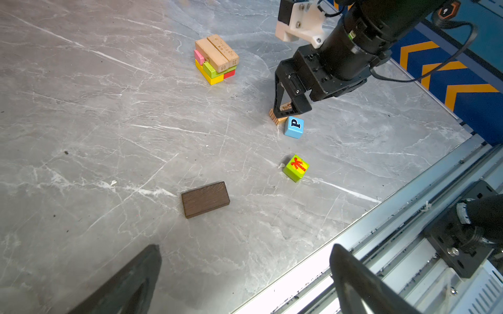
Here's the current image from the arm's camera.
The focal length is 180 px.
* **hand move to the wood block tower at 216,58 (millimeters; count right and up and forward as positive):** -48, +88, +299
* **lateral correction for the green cube at 296,167:** right
* **end effector tip to the dark brown block at 205,199 distance (millimeters):** 154
